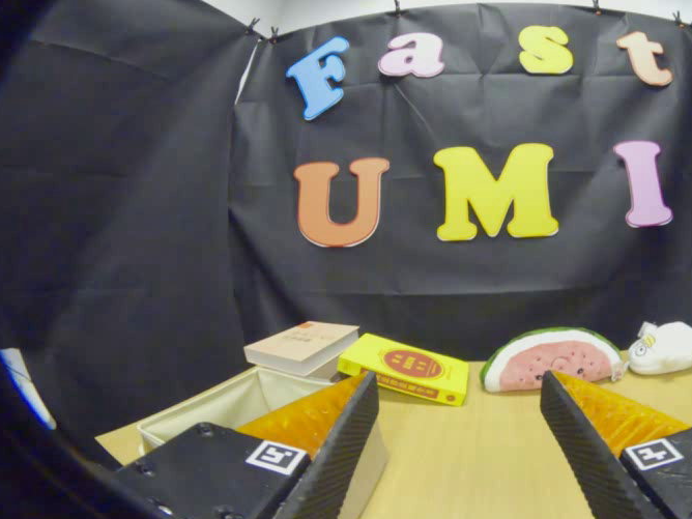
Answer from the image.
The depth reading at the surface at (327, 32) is 107 centimetres.
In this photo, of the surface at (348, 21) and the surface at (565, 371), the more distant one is the surface at (348, 21).
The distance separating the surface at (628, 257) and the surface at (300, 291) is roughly 105 centimetres.
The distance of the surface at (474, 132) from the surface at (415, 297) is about 60 centimetres.
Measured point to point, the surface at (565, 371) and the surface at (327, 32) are 153 centimetres apart.
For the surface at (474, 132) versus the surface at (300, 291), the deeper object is the surface at (300, 291).
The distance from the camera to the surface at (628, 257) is 70 centimetres.
